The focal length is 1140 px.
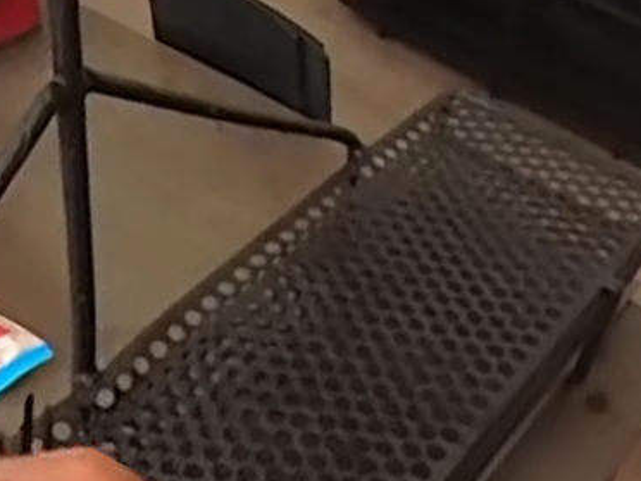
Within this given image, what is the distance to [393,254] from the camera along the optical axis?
0.564 meters

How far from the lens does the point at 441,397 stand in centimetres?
50.5

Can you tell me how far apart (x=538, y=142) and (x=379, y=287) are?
0.158 meters

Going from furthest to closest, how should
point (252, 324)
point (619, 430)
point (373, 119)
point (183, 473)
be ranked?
point (373, 119)
point (619, 430)
point (252, 324)
point (183, 473)

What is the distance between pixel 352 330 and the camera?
523 mm

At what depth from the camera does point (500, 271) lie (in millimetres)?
571

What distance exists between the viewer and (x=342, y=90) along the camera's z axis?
1793 millimetres

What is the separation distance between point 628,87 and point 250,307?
135.4 cm

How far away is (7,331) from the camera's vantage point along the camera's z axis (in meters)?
0.570

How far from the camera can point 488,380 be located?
511 mm

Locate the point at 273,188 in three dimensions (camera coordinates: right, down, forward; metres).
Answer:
(-0.031, -0.033, 0.733)

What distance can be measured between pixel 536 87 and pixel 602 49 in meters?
0.130

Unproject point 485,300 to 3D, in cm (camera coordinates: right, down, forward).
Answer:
(7.8, 2.8, 55.1)

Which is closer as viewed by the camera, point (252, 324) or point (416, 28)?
point (252, 324)

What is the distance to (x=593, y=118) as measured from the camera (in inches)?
71.53

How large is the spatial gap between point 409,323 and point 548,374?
0.222 ft

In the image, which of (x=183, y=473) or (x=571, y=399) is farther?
(x=571, y=399)

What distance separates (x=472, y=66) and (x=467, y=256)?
1304mm

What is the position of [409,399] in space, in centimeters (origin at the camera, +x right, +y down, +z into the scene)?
(3.8, 6.9, 50.4)

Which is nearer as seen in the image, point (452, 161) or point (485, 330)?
point (485, 330)

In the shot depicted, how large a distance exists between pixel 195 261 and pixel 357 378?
0.193m

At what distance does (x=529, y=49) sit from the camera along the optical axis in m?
1.735

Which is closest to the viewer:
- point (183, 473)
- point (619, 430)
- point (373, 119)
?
point (183, 473)
